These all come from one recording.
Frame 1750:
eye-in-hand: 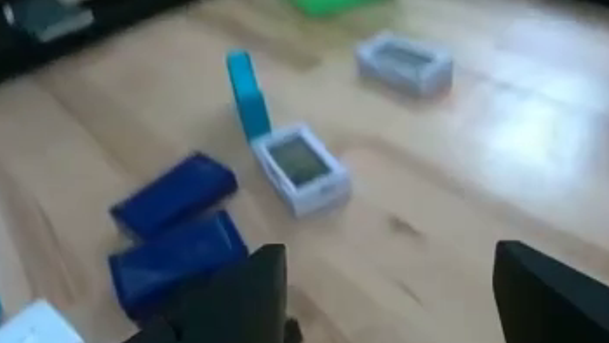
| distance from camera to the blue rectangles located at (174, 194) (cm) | 30.9 |
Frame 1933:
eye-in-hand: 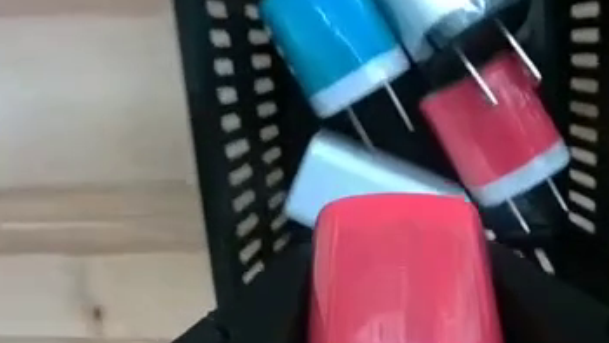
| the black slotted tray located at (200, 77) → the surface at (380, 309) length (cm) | 7.5 |
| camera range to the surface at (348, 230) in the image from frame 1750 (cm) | 29.0 |
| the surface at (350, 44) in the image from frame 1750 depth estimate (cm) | 44.8 |
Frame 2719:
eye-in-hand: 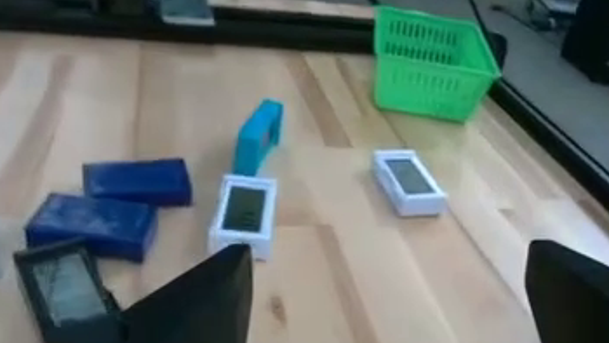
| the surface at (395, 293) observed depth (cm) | 32.1 |
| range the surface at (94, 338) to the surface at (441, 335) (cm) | 25.7 |
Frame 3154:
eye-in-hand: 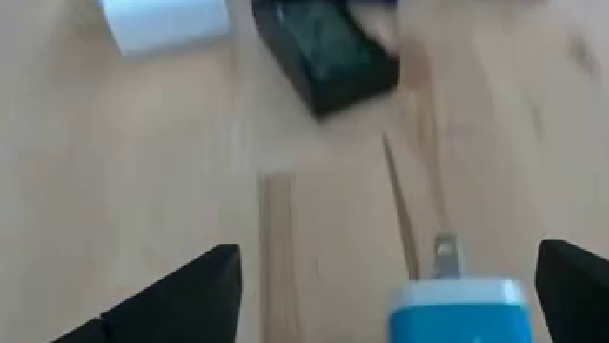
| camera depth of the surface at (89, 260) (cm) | 18.1 |
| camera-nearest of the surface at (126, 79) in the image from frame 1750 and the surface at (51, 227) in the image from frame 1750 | surface at (51, 227) in the image from frame 1750 |
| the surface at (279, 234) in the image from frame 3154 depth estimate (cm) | 18.0 |
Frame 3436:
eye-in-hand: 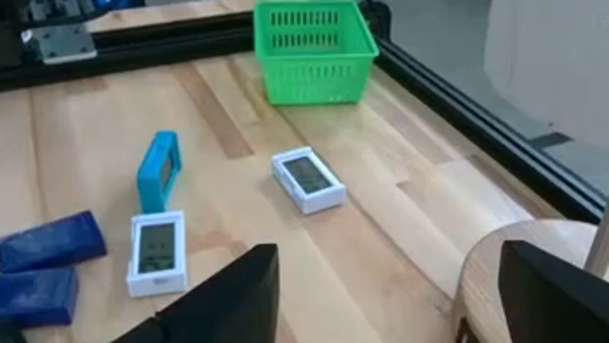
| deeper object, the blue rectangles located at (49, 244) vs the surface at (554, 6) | blue rectangles located at (49, 244) |
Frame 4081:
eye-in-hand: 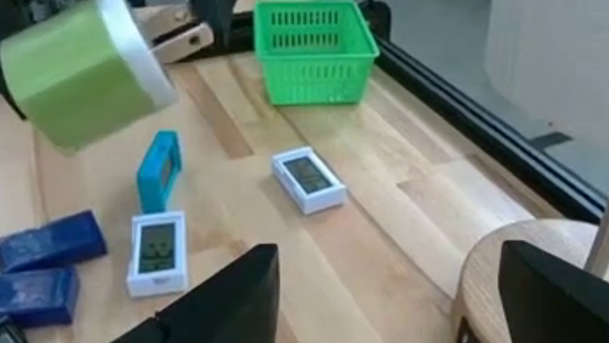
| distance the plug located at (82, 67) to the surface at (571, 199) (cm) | 37.4 |
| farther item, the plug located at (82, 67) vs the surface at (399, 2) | surface at (399, 2) |
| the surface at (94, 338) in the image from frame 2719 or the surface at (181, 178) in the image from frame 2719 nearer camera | surface at (94, 338) in the image from frame 2719 |
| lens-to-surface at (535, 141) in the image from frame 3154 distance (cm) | 19.2 |
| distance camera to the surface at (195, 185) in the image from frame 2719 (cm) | 38.6 |
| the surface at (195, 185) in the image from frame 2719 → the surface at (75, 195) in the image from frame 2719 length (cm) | 7.3 |
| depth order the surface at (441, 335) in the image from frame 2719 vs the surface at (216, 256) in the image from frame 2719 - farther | surface at (441, 335) in the image from frame 2719 |
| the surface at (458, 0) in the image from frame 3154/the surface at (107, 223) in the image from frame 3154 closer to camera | surface at (107, 223) in the image from frame 3154 |
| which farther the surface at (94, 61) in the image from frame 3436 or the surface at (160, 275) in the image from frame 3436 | surface at (94, 61) in the image from frame 3436 |
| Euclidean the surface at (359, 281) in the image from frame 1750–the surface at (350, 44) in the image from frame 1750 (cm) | 23.9 |
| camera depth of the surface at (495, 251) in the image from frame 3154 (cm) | 16.8 |
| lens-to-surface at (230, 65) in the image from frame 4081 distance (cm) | 63.1 |
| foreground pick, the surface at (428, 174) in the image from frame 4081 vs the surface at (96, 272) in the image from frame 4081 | surface at (96, 272) in the image from frame 4081 |
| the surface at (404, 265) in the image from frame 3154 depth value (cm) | 16.9 |
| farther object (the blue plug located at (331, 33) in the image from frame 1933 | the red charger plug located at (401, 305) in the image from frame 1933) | blue plug |
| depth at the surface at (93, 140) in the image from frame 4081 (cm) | 15.7 |
